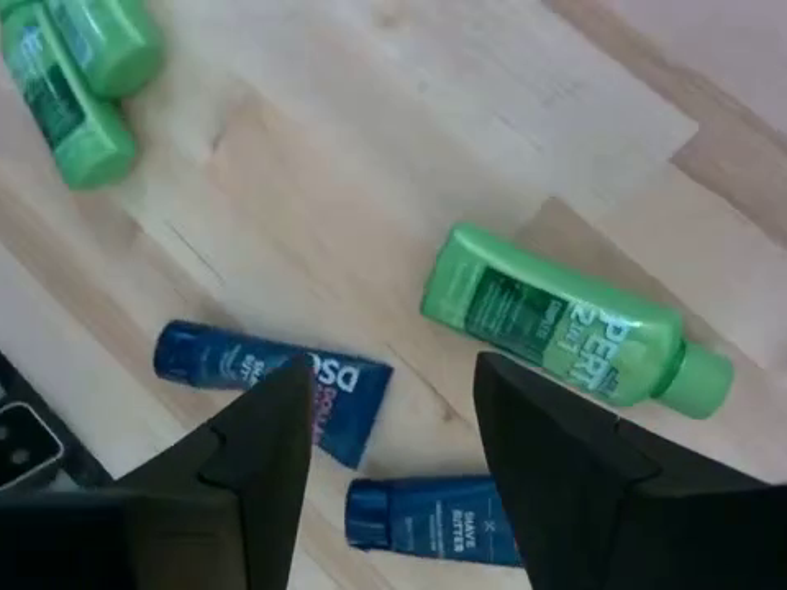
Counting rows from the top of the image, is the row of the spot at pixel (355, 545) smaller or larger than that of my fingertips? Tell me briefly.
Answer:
The row number is larger for the spot at pixel (355, 545).
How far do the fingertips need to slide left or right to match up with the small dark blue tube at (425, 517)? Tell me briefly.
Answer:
0.017 meters right.
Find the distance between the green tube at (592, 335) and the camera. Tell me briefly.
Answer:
Roughly 0.167 meters from the viewpoint.
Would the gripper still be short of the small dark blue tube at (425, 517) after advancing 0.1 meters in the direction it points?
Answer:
no
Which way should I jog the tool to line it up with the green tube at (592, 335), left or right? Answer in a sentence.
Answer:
That's right.
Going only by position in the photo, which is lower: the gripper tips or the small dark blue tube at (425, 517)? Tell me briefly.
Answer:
In the photo, the small dark blue tube at (425, 517) appears lower than the gripper tips.
